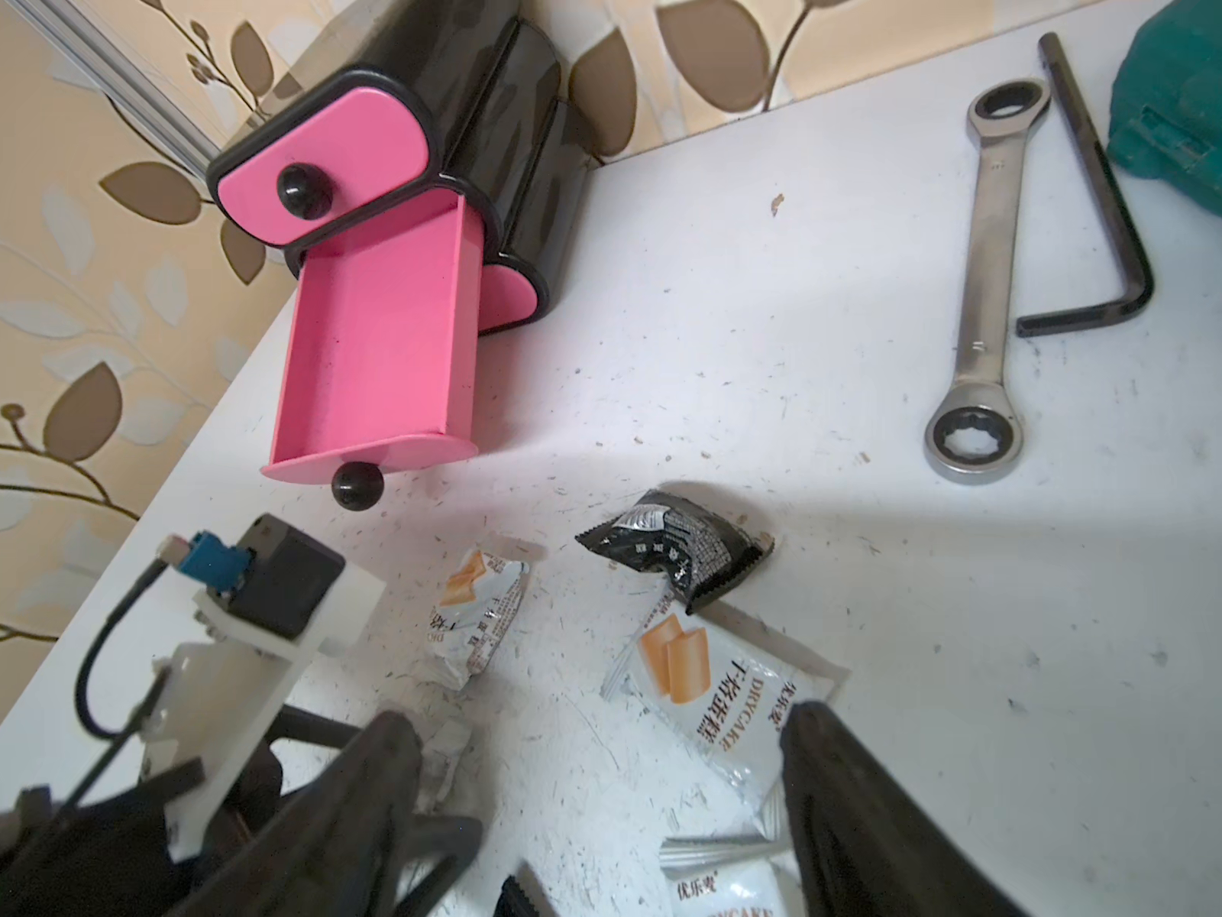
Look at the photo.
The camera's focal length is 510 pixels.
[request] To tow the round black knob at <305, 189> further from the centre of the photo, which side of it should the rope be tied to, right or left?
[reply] Left
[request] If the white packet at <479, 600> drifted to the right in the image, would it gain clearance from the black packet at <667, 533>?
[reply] No
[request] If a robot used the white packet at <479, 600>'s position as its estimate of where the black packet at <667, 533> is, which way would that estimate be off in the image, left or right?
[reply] Left
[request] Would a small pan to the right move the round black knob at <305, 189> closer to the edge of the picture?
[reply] Yes
